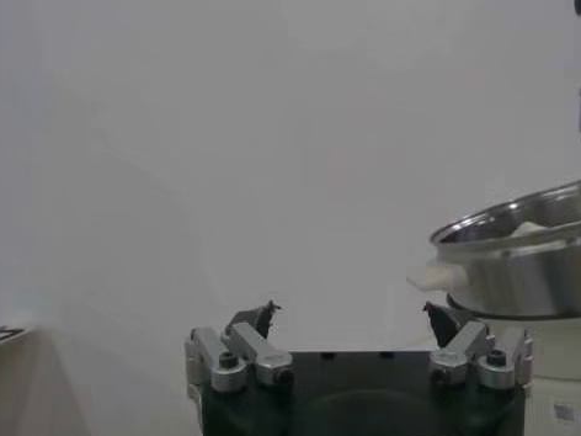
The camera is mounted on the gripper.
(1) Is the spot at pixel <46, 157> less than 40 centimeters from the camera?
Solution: no
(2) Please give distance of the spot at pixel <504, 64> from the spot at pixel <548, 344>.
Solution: about 61.2 centimeters
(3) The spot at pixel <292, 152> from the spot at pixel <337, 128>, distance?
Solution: about 9.1 centimeters
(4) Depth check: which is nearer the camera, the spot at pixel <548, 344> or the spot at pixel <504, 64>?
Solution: the spot at pixel <548, 344>
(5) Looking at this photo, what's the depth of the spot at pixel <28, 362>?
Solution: about 69.6 centimeters
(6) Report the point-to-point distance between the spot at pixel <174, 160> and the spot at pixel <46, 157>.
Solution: about 19.7 centimeters
